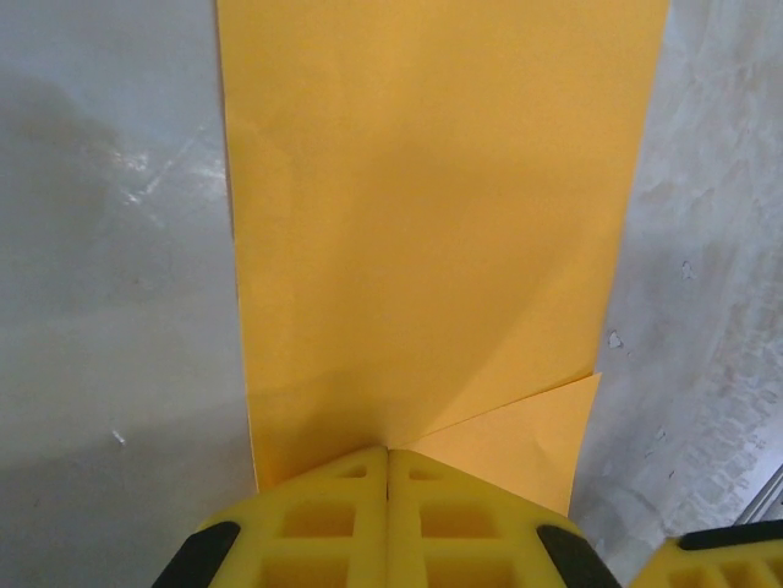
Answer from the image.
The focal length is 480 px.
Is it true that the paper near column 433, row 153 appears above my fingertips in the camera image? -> Yes
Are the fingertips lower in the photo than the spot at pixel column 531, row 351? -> Yes
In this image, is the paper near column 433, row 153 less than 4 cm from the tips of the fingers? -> No
